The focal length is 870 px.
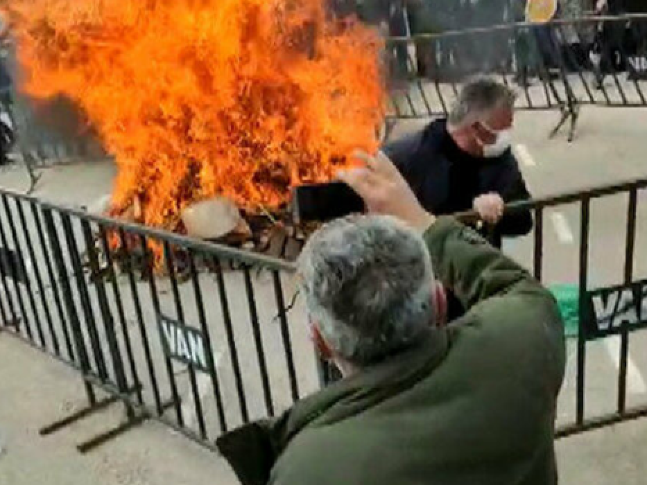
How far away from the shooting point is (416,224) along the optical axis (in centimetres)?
263

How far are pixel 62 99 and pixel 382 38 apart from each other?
516 centimetres

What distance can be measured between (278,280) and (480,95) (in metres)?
1.23

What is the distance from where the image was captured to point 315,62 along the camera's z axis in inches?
341

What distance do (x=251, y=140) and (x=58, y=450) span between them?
11.8ft

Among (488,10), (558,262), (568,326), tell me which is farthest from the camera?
(488,10)

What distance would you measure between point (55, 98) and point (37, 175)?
1612mm

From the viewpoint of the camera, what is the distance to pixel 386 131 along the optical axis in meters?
11.7

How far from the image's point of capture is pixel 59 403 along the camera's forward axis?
5642mm

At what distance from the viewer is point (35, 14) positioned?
9.60 m

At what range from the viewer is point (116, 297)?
5.03 meters

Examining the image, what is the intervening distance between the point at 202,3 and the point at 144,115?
1151mm

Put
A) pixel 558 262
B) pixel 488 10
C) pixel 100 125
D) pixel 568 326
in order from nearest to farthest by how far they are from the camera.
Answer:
1. pixel 568 326
2. pixel 558 262
3. pixel 100 125
4. pixel 488 10

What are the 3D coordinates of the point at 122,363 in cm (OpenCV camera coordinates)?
(-123, 74, 529)

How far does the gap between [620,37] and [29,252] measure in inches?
382

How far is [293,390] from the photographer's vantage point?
417cm

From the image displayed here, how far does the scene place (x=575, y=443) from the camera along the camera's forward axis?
4475 mm

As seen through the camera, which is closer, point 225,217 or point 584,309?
point 584,309

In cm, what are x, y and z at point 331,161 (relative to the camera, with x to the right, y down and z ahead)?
(8, -74, 793)

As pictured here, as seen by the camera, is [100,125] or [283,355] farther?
[100,125]

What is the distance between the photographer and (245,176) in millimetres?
7778

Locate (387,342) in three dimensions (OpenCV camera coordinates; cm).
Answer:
(13, 21, 180)

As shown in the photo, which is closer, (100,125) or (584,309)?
(584,309)
